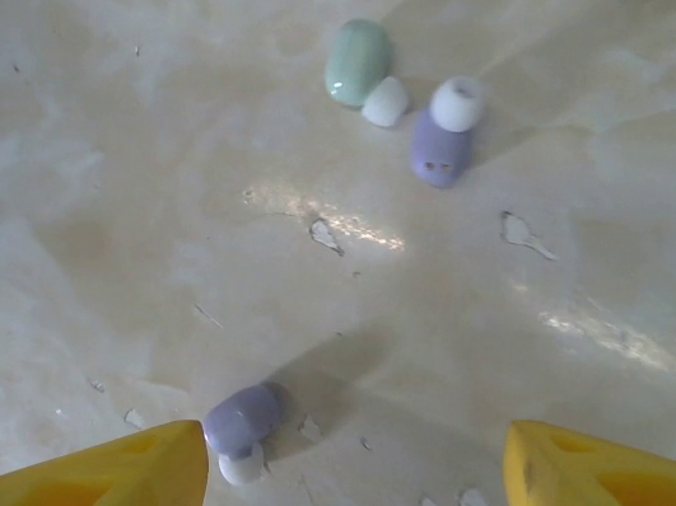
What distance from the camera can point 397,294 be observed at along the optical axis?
0.443 feet

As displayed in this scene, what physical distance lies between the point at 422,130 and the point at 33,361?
5.46 inches

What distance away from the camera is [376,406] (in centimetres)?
13.6

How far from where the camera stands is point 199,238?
148 millimetres

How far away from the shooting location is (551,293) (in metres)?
0.126

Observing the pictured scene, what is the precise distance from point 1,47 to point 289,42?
0.097 meters

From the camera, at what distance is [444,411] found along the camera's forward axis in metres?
0.132

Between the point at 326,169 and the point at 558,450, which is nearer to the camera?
the point at 558,450

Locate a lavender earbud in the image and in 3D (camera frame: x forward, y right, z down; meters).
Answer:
[243, 421], at (0.130, -0.024, 0.044)

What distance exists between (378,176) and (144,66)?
0.079 metres

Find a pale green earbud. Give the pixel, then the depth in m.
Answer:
(358,61), 0.124 m

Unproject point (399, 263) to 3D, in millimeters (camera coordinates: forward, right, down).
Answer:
(135, 17, 3)

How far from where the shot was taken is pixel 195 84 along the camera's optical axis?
0.486 feet

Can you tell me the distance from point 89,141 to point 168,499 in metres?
0.118

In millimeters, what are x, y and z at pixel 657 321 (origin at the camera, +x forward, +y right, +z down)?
(121, 79, 17)

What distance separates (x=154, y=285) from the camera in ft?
0.494

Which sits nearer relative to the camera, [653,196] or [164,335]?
[653,196]

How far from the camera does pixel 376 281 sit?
0.136m

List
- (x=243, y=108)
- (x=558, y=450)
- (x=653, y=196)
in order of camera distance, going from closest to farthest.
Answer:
(x=558, y=450), (x=653, y=196), (x=243, y=108)
